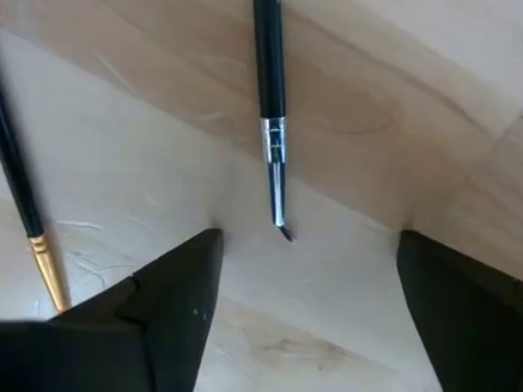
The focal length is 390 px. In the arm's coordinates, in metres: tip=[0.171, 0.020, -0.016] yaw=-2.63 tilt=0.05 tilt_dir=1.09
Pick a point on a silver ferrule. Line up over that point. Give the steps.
Silver ferrule: pixel (274, 124)
Where the gripper would land: (309, 240)
Offset right in the image ≈ -0.010 m
Offset up in the image ≈ 0.035 m
Image right, in the arm's axes = (cos(yaw), sin(yaw)) = (cos(-2.63), sin(-2.63)) = (-0.872, -0.490)
Image up, in the arm's axes = (-sin(yaw), cos(yaw)) = (0.490, -0.872)
Move = offset right · image right + offset up · image up = -0.010 · (-0.872, -0.490) + 0.035 · (0.490, -0.872) = (0.026, -0.026) m
Goal = tip + move = (0.171, 0.020) + (0.026, -0.026) = (0.197, -0.006) m
Length of the move = √(0.026² + (-0.026)²) = 0.037 m
Already lined up (within 0.02 m)? 0.037 ≥ 0.02, so no
